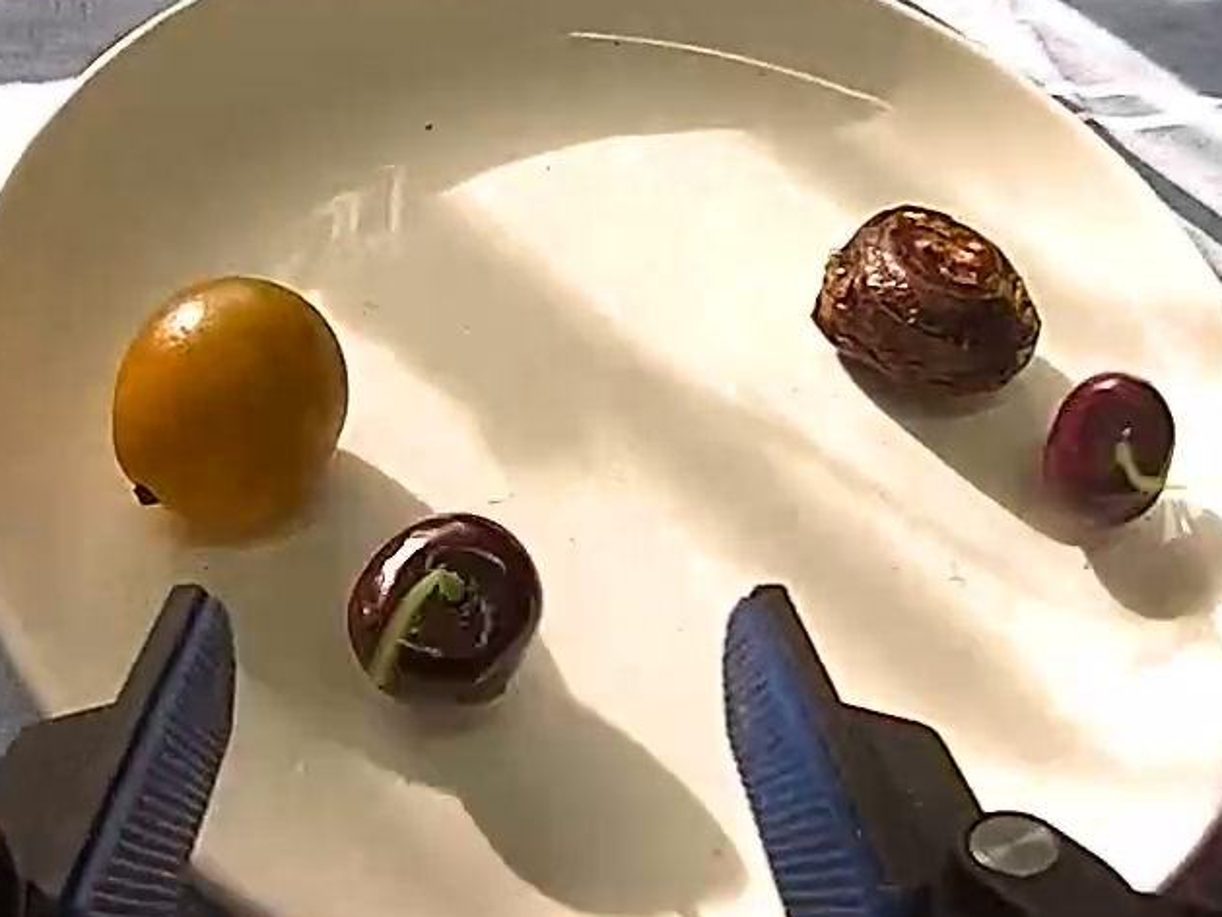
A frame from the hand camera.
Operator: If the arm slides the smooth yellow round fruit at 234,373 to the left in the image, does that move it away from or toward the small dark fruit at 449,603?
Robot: away from
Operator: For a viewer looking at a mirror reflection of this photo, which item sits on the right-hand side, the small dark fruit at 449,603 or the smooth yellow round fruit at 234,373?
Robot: the smooth yellow round fruit
